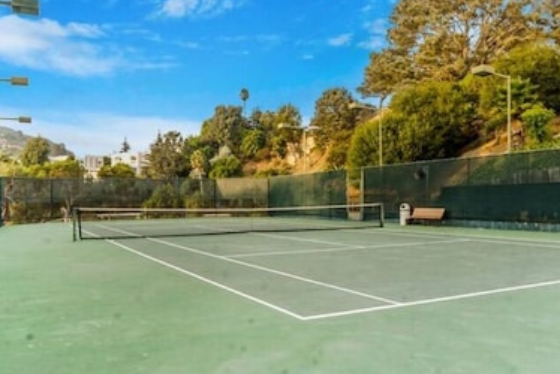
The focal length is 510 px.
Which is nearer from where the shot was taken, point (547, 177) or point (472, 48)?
point (547, 177)

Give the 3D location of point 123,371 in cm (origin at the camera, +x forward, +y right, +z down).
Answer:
(291, -93, 109)

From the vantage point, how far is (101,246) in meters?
11.6

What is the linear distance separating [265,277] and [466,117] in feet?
97.2

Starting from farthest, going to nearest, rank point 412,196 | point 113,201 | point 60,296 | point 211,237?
point 113,201
point 412,196
point 211,237
point 60,296

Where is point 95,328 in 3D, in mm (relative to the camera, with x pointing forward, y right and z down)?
(3987, -1497, 1145)

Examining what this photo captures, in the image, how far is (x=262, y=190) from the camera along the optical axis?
1209 inches

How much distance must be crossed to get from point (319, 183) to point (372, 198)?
4.08 metres

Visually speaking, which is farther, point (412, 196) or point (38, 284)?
point (412, 196)

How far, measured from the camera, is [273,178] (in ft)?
98.4

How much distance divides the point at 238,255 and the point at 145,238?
5.04m

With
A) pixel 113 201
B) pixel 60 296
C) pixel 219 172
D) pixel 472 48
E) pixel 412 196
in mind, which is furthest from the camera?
pixel 219 172

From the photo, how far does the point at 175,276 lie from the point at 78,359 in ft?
12.5

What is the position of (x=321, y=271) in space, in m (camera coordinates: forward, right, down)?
(7.40, 0.57, 1.22)

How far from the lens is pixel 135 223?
23.4 metres

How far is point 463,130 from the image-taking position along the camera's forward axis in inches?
1338

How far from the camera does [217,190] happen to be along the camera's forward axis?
3066 centimetres

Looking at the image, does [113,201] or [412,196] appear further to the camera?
[113,201]

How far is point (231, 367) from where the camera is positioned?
303 cm

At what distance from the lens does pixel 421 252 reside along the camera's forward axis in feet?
33.1

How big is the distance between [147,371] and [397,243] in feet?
32.6

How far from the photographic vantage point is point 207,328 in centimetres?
399

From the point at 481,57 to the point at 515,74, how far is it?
12.3 meters
